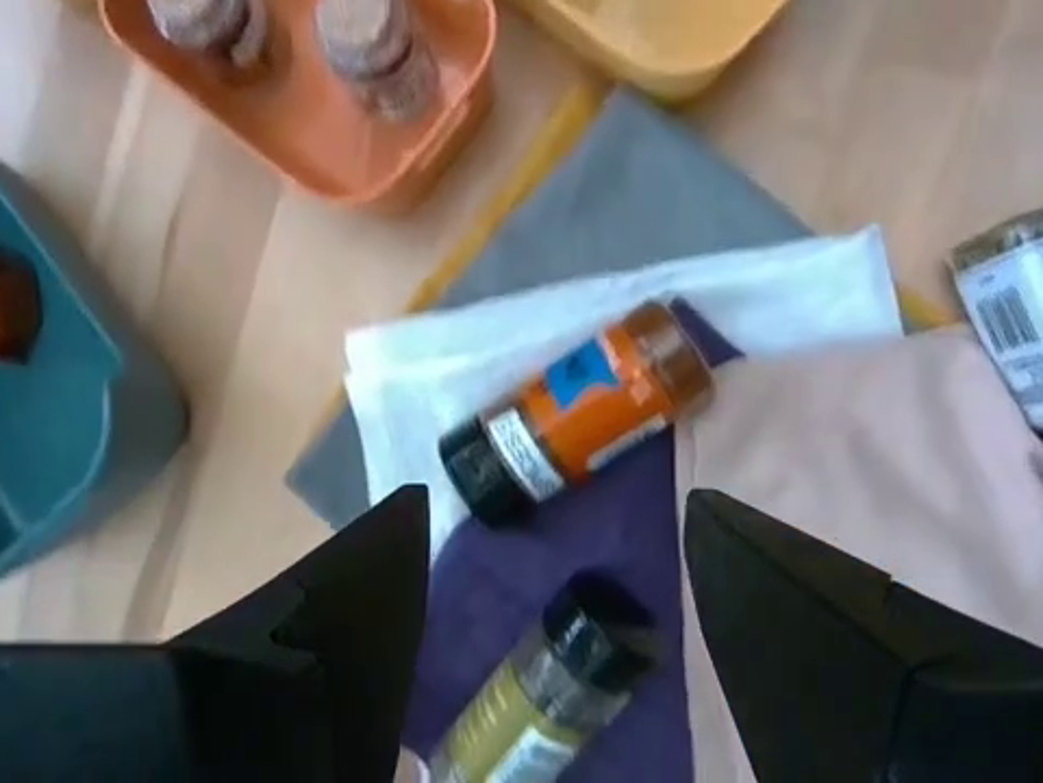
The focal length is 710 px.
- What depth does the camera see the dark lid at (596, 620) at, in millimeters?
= 256
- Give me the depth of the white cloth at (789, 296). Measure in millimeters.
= 285
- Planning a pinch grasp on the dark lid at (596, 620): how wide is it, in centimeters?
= 4.2
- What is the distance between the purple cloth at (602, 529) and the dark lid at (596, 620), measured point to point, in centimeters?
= 4.4
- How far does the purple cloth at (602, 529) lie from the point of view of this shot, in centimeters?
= 28.9
